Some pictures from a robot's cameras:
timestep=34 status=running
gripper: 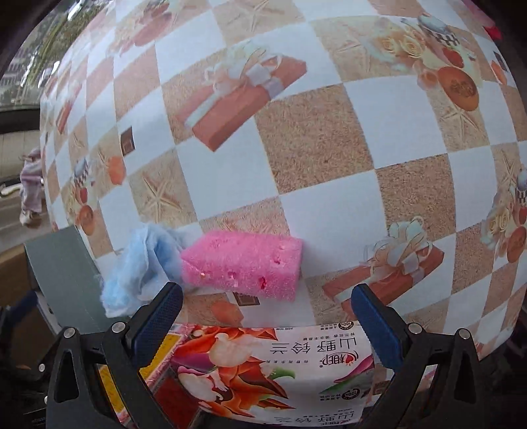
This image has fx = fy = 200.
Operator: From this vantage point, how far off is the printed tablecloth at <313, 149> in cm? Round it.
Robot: 12 cm
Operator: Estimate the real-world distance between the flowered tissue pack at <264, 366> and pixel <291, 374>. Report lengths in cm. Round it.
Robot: 2 cm
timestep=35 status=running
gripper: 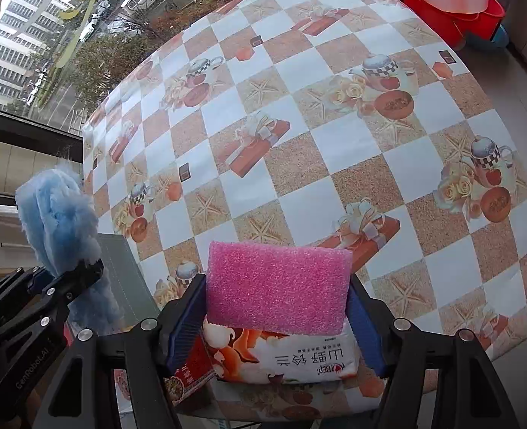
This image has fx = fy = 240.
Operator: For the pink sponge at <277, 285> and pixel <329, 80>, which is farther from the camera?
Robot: pixel <329, 80>
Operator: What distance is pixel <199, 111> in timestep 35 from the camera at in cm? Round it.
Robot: 34 cm
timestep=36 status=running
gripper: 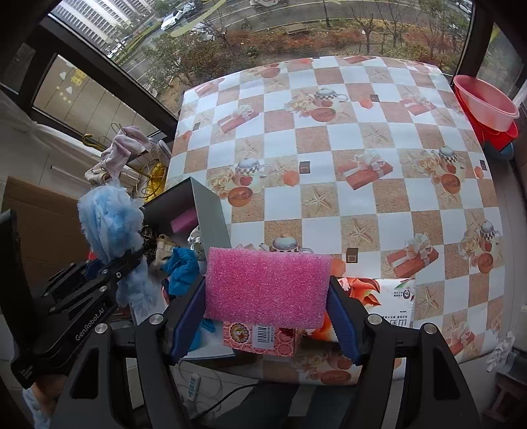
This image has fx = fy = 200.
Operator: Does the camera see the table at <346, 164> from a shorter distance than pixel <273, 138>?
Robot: yes
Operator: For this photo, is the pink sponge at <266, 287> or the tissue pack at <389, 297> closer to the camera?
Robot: the pink sponge
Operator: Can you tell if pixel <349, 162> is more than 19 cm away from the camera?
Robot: yes
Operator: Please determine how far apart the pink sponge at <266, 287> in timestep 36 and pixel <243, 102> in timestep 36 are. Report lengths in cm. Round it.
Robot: 48 cm
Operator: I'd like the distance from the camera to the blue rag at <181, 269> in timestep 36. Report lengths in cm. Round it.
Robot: 32 cm
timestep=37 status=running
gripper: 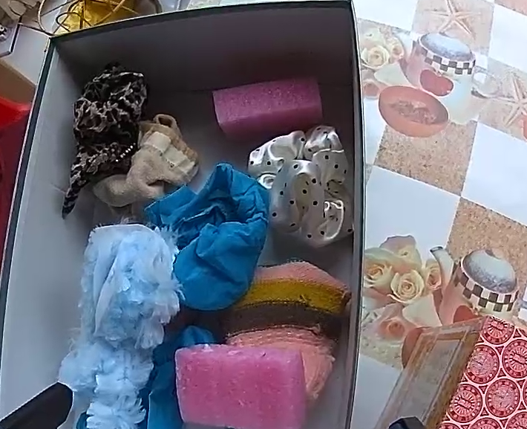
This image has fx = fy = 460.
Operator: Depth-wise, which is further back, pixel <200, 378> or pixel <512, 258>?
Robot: pixel <512, 258>
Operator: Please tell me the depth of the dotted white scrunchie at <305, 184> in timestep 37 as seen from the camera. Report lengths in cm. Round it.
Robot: 26 cm
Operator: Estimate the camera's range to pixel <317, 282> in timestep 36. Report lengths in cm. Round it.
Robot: 10 cm
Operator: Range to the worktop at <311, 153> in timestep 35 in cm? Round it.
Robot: 27 cm
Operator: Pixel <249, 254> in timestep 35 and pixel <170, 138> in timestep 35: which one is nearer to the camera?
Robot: pixel <249, 254> in timestep 35
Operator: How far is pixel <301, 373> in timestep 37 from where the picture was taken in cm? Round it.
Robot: 22 cm
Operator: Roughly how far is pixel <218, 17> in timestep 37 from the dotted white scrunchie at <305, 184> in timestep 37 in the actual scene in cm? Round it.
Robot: 12 cm
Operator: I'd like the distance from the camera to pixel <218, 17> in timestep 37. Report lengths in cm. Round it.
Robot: 27 cm
